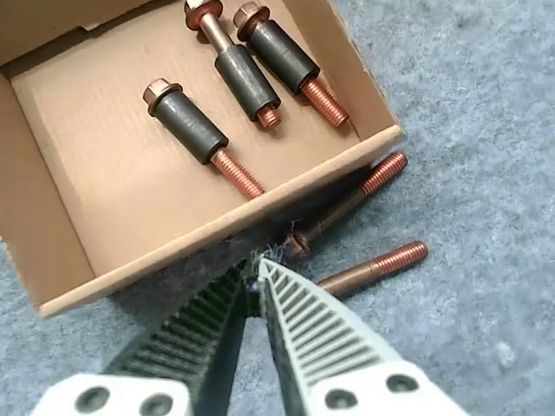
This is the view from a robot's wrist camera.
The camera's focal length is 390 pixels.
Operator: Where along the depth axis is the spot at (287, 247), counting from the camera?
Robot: Approximately 18.1 cm.
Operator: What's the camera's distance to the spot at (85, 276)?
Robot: Approximately 18.3 cm.
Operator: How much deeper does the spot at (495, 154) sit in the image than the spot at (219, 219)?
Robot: Approximately 5.1 cm.
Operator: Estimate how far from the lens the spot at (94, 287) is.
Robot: Approximately 14.2 cm.
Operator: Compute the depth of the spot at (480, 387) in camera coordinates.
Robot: Approximately 18.6 cm.
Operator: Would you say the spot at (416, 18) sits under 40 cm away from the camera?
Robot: Yes.
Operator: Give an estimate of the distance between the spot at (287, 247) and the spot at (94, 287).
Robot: Approximately 8.1 cm.
